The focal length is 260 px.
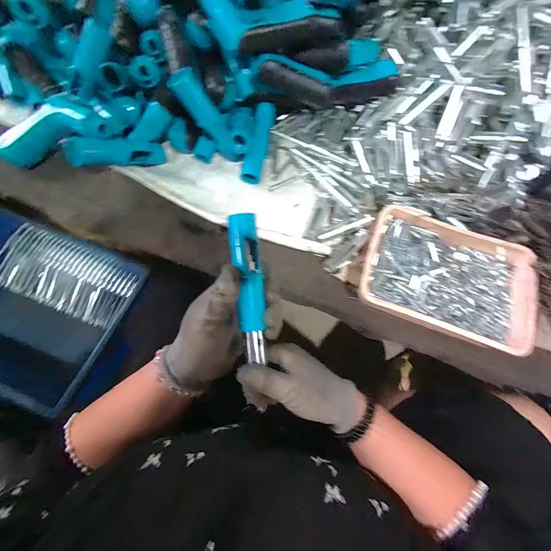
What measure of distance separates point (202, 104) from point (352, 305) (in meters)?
0.325

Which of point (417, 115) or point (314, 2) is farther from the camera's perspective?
point (417, 115)

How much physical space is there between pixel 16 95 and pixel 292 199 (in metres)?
0.464

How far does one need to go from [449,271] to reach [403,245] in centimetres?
7.2

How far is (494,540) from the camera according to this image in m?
0.233

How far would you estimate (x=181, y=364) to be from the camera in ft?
0.839

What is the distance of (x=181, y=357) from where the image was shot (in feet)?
0.834

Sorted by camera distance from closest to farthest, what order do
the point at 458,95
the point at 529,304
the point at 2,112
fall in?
1. the point at 529,304
2. the point at 458,95
3. the point at 2,112

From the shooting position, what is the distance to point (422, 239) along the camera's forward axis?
0.343m

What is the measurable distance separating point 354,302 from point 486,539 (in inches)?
9.58

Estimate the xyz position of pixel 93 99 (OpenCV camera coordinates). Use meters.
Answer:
(-0.261, -0.253, 0.368)

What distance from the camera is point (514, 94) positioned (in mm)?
371

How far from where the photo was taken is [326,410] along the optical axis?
26.4cm

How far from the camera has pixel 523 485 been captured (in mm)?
330

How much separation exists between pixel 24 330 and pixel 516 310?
1142 millimetres

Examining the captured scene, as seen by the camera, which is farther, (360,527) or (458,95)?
(458,95)

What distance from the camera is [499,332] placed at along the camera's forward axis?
0.316 metres

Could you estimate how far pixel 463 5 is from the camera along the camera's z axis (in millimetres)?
355

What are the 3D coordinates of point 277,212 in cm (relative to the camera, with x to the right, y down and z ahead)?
(0.2, -9.1, 37.2)

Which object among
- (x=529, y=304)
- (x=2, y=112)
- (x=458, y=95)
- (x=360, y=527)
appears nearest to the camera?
(x=360, y=527)

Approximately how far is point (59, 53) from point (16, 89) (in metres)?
0.124

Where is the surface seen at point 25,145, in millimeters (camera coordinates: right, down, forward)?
(-319, -166, 328)

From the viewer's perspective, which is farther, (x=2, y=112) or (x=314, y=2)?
(x=2, y=112)
